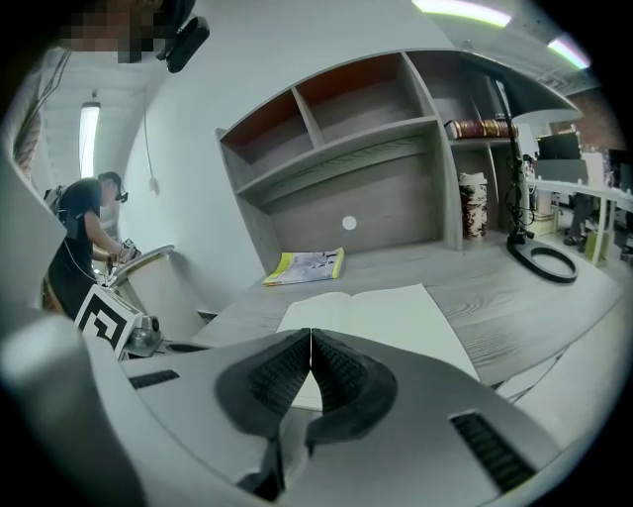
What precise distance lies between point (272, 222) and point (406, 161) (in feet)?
1.731

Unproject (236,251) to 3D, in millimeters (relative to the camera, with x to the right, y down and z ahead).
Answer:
(-398, -22, 723)

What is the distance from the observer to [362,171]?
0.423 m

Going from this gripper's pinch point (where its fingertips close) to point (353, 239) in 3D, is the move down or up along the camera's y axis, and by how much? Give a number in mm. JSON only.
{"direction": "up", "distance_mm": 111}

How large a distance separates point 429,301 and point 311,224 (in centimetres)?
44.7

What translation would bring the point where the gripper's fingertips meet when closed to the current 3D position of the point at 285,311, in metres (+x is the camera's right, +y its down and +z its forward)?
(-0.058, 0.075, 0.219)

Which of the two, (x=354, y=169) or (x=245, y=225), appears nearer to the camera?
(x=354, y=169)

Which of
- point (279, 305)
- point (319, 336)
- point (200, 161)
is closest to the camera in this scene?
point (319, 336)

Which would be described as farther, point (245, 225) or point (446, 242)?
point (245, 225)

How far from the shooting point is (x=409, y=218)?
16.96 inches

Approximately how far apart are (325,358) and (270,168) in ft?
1.957

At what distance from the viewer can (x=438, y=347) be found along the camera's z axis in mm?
136

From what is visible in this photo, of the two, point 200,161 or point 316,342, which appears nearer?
point 316,342

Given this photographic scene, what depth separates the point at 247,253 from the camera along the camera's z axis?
704mm

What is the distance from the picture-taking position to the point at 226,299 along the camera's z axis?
0.944 metres

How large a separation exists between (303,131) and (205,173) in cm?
54.8

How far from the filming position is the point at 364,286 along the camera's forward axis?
32.2 cm

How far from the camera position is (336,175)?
1.459ft

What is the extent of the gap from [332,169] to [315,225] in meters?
0.205

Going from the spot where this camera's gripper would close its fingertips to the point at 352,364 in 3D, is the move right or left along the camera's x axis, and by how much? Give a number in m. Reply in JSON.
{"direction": "right", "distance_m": 0.027}

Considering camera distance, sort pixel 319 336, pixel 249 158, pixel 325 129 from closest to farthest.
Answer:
1. pixel 319 336
2. pixel 325 129
3. pixel 249 158

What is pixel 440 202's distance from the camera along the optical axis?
0.346 metres

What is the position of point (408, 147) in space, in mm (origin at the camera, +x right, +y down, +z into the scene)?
(276, -314, 334)

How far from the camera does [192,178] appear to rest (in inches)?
25.27

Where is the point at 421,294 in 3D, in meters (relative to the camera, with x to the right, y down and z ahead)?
(0.194, 0.071, 0.230)

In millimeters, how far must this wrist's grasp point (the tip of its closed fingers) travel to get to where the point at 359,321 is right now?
160

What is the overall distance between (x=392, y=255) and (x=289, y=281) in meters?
0.320
